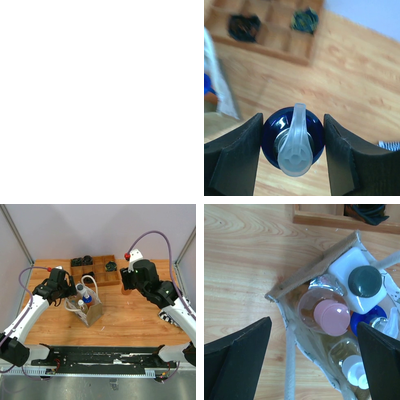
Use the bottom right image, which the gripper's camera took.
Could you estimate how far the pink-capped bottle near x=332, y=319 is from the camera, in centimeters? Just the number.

14.2

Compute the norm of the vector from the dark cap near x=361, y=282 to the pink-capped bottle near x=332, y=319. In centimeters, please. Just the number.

5.6

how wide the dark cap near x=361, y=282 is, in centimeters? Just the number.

3.7

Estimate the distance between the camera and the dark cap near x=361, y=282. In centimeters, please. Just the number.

16.9

